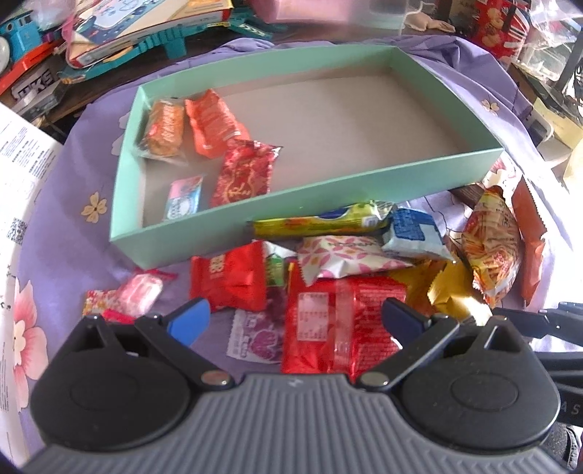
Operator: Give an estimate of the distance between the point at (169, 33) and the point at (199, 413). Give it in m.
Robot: Straight line: 0.551 meters.
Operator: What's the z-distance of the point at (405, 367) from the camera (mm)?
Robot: Around 63 millimeters.
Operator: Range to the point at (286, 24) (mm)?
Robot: Roughly 444 millimeters from the viewpoint.
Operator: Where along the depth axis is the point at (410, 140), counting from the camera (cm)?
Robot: Depth: 29.0 centimeters.
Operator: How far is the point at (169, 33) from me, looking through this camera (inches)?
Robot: It's roughly 14.0 inches from the lens.
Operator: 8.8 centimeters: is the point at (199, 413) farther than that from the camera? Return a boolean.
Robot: false
